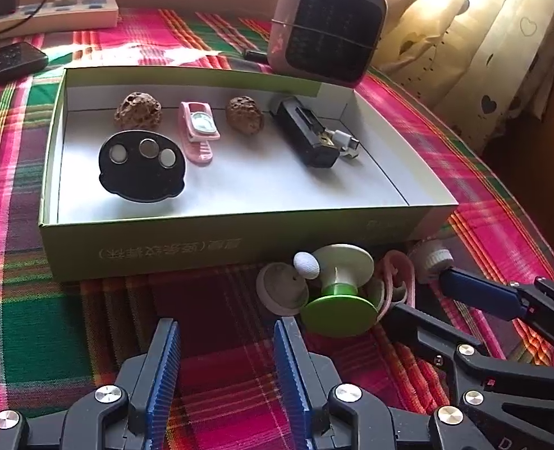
How far is the spot at pixel (92,425) from me, looking through this camera? Answer: 5.9 cm
Distance of the spool at (338,293) from the lens? Answer: 14.3 cm
How far is the spot at pixel (127,207) from me, looking through this camera? Answer: 16.2 cm
Kindly provide the distance between the spot at pixel (211,242) and the spool at (338,293). Answer: 5.8 cm
